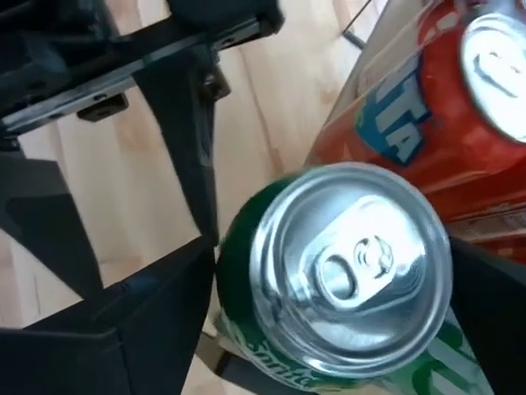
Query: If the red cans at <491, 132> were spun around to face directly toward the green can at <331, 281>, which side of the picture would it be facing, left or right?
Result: left
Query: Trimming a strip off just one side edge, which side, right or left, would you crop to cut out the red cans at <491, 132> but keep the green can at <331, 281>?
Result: right
